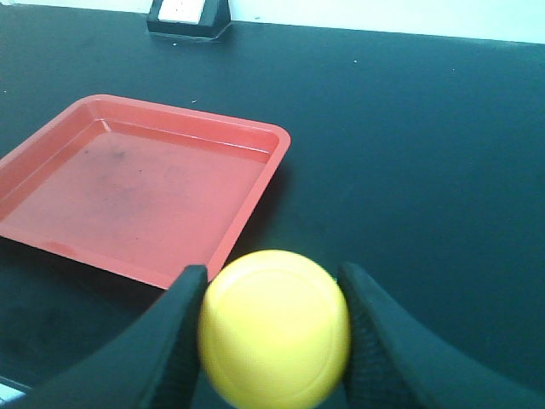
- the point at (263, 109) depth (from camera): 635 mm
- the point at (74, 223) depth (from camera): 481 mm
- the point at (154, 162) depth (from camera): 553 mm
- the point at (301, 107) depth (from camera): 631 mm
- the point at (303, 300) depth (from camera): 100 mm
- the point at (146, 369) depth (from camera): 71 mm
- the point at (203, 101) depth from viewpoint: 659 mm
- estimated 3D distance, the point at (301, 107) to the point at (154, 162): 229 mm
